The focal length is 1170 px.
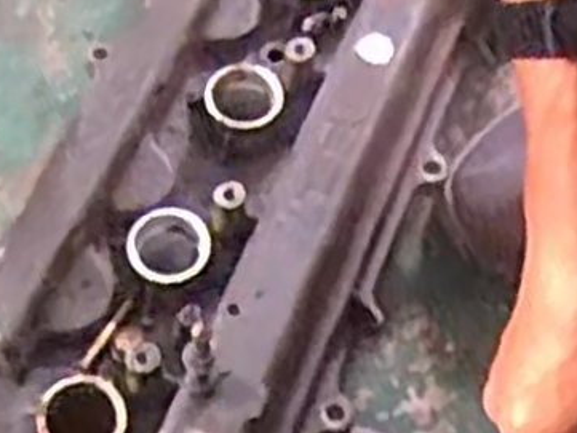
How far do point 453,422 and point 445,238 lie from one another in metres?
0.092

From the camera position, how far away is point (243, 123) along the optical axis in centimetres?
55.1

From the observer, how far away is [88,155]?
0.526 m

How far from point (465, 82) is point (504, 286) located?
0.118 meters

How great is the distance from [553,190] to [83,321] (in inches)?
7.92

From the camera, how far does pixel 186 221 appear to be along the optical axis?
522mm

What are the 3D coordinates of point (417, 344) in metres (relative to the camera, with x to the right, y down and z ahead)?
(0.064, 0.064, 0.589)

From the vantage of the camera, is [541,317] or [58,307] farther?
[58,307]

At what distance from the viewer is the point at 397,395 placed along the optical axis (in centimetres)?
57.8

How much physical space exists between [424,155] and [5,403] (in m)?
0.240

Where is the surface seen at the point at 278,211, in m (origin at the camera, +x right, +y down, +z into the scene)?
(-0.004, -0.002, 0.503)

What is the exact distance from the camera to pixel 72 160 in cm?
52.6

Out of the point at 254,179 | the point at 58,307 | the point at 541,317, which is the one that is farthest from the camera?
the point at 254,179

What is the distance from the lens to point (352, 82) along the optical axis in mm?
536

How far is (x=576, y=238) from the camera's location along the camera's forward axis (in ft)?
1.445

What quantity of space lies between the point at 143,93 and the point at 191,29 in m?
0.046

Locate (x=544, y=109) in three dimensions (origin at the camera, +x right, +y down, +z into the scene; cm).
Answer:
(9.3, -3.9, 44.1)

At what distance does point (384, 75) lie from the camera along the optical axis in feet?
1.764

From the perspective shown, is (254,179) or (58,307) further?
(254,179)

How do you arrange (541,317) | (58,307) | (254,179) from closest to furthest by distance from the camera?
(541,317) < (58,307) < (254,179)

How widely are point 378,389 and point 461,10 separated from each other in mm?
199

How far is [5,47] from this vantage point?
2.114ft
